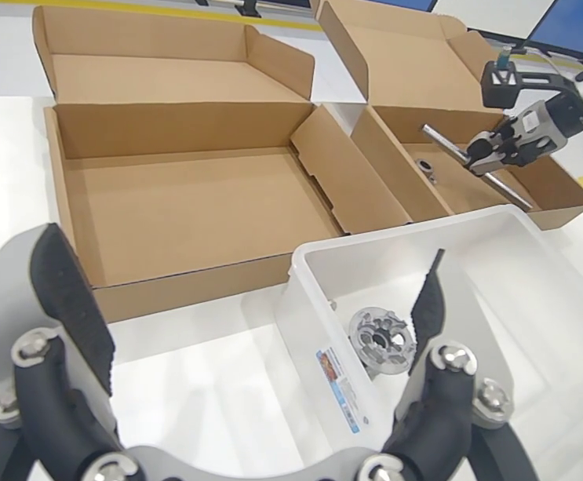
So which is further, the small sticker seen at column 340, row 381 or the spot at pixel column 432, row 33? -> The spot at pixel column 432, row 33.
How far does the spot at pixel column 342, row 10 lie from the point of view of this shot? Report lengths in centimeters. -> 64.4 centimeters.
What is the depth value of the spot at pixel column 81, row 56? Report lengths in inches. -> 19.5 inches.
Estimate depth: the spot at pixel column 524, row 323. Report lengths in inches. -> 17.9 inches.
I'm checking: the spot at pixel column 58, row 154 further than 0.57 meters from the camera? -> No.
